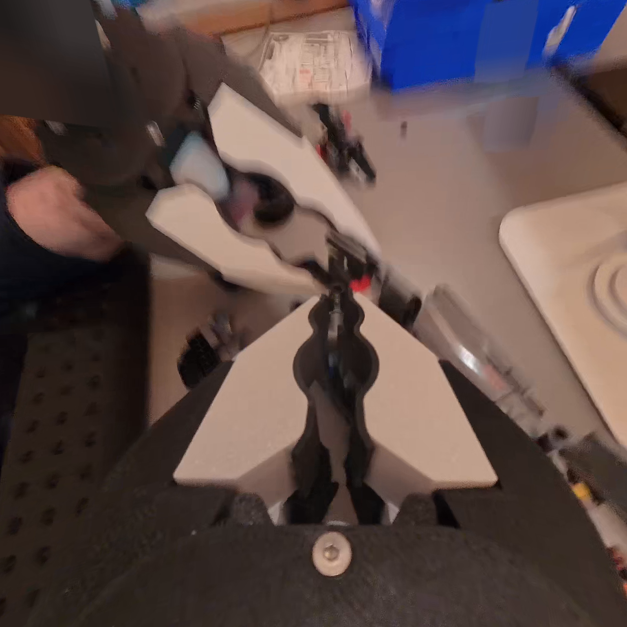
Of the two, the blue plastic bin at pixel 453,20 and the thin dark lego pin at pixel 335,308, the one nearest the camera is the thin dark lego pin.
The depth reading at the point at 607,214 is 292 mm.
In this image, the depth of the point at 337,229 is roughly 161 mm.
